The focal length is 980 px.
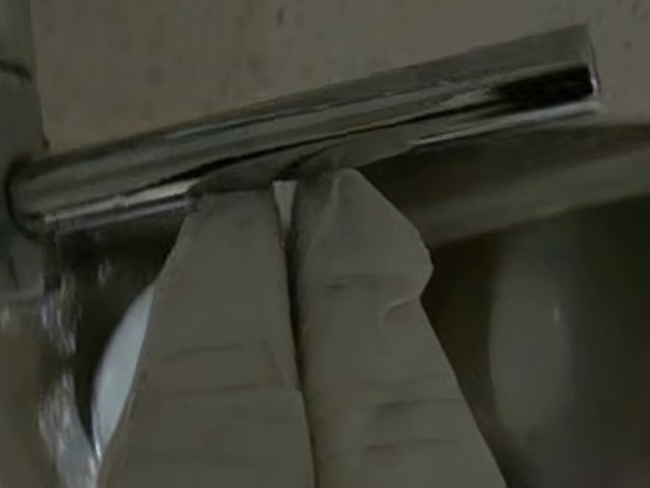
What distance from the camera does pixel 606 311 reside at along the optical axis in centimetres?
36.5

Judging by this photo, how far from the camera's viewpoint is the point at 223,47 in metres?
0.222

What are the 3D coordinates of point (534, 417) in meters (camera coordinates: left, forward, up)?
(-0.081, 0.407, -0.070)

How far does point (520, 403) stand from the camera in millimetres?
412

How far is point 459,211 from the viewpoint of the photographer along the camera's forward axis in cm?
40.1

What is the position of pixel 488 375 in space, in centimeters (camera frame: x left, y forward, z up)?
(-6.6, 42.5, -5.5)

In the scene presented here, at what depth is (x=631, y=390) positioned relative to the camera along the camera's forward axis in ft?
1.189

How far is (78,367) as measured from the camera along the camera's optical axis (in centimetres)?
41.1

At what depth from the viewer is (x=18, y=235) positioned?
12.9cm

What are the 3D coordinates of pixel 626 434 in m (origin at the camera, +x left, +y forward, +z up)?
(-0.105, 0.367, -0.068)

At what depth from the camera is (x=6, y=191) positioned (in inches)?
5.02

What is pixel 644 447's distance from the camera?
36.1 cm
